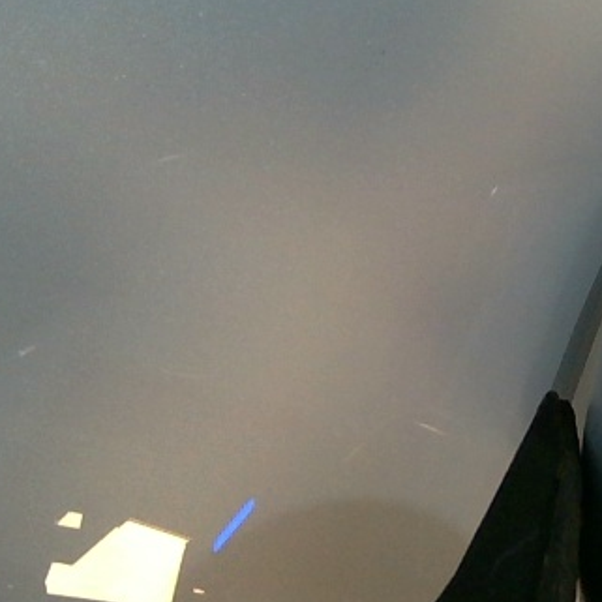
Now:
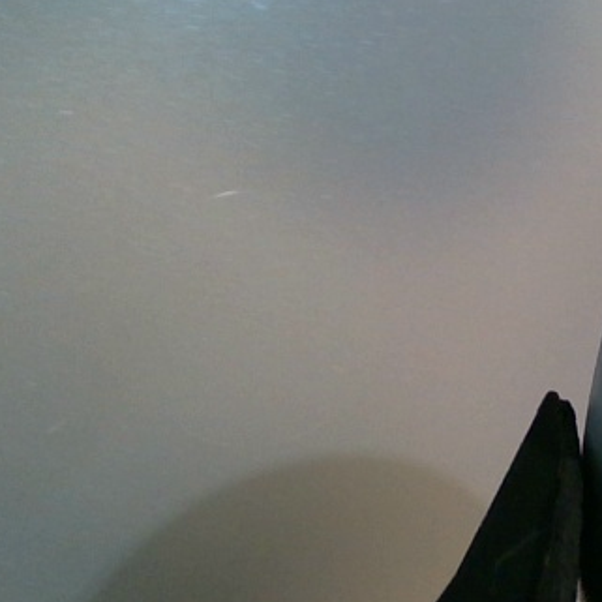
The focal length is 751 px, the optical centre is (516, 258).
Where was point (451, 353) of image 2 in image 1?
[247, 31]
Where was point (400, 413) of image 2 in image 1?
[195, 85]
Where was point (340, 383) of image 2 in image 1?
[123, 48]
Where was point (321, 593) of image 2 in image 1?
[125, 249]
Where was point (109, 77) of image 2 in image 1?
out of view
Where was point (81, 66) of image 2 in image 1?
out of view
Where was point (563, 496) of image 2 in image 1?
on the gripper
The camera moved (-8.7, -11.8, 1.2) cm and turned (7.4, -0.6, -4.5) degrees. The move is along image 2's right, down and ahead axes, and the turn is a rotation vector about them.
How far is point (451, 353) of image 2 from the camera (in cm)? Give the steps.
In image 1: (247, 31)
Lens distortion: small
Corrected for the turn = (247, 31) rotated by (-7.4, 0.6, 4.5) degrees = (278, 115)
Parallax in y = 115 - 353 = -238 px
Pixels from centre = 115 - 258 = -143 px
Depth = (focal length · move down - pixels from centre · move ahead) / parallax = (751 · (-11.8) - (-143) · 1.2) / (-238) = (-8861.8 - (-171.6)) / (-238) = -8690.2 / (-238) = 36.5 cm
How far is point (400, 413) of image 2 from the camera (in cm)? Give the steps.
In image 1: (195, 85)
Lens distortion: small
Corrected for the turn = (195, 85) rotated by (-7.4, 0.6, 4.5) degrees = (222, 162)
Parallax in y = 162 - 413 = -251 px
Pixels from centre = 162 - 258 = -96 px
Depth = (focal length · move down - pixels from centre · move ahead) / parallax = (751 · (-11.8) - (-96) · 1.2) / (-251) = (-8861.8 - (-115.2)) / (-251) = -8746.6 / (-251) = 34.8 cm
